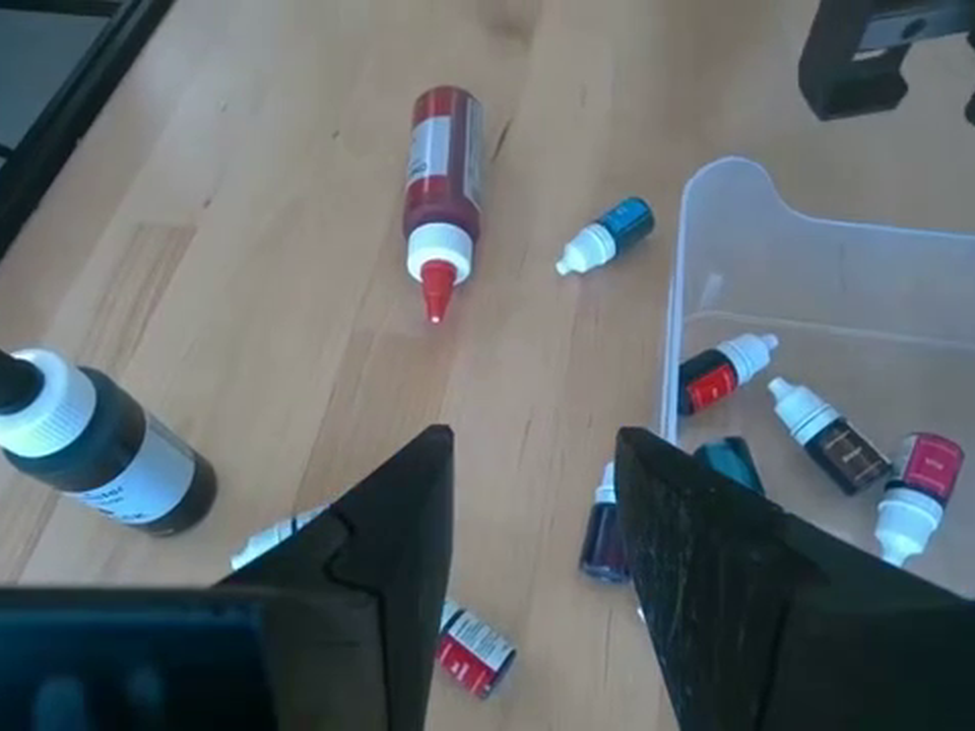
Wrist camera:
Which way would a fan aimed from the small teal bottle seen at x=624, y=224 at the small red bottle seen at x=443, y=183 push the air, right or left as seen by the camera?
Left.
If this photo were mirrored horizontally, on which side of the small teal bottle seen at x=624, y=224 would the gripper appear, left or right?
Right.
